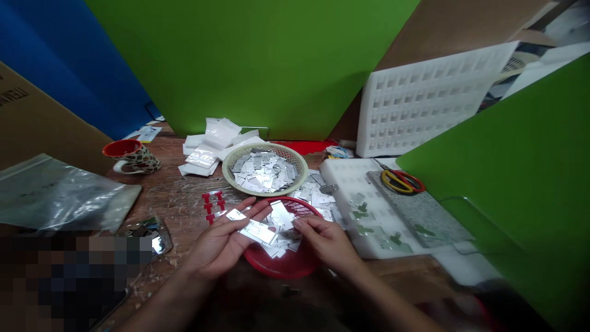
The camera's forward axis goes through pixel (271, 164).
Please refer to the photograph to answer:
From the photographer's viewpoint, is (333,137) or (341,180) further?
(333,137)

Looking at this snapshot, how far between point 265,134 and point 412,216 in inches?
21.11

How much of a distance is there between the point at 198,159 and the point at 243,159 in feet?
0.477

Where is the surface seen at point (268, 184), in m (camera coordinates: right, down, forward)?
(-0.007, 0.073, 0.400)

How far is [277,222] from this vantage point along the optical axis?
36.2cm

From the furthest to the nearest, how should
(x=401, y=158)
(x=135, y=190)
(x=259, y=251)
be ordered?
(x=401, y=158)
(x=135, y=190)
(x=259, y=251)

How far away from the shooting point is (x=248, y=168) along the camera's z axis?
1.391 ft

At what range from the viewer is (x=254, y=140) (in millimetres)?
526

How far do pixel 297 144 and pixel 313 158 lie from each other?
0.359 ft

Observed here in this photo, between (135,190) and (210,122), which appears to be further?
(210,122)

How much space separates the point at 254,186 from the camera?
0.392 metres

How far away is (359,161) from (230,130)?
46.1cm

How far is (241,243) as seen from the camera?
233 mm

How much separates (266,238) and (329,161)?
358 millimetres

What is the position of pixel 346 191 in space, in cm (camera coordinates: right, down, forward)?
(21.0, 9.8, 39.8)

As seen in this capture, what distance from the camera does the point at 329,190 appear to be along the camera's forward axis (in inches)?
16.84

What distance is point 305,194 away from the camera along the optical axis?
0.433 metres

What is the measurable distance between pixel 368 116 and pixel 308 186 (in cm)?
33.8

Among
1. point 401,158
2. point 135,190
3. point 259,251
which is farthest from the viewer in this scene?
point 401,158

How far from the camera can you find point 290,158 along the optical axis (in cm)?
47.0

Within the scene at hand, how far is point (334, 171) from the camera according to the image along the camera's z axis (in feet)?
1.476

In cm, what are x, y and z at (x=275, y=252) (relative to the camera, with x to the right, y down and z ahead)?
(1.1, 26.0, 32.4)

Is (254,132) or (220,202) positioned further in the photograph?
(254,132)
